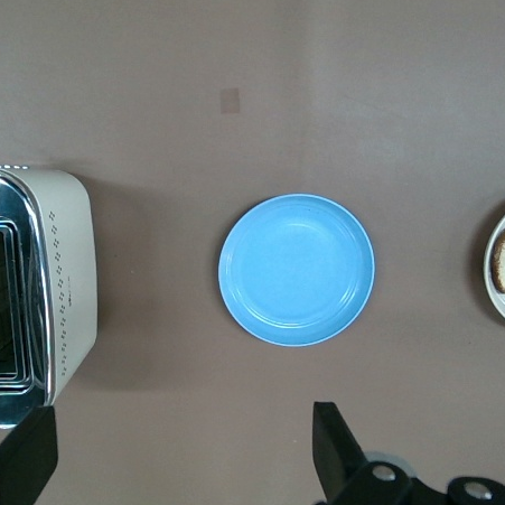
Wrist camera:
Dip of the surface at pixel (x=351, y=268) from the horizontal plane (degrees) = 15
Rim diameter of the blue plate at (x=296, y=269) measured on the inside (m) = 0.185
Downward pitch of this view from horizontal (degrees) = 78
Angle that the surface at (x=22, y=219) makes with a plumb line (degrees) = 83
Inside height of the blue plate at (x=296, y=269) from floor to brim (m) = 0.015
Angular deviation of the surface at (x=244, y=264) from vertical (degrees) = 80
